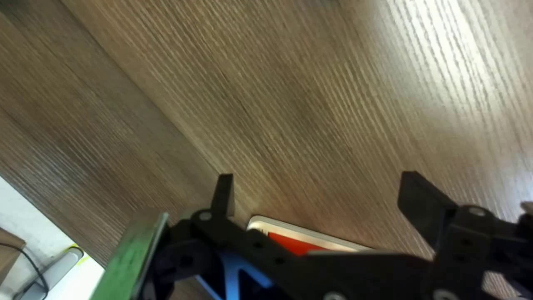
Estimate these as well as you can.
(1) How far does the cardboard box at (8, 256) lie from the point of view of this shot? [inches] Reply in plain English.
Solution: Roughly 47.0 in.
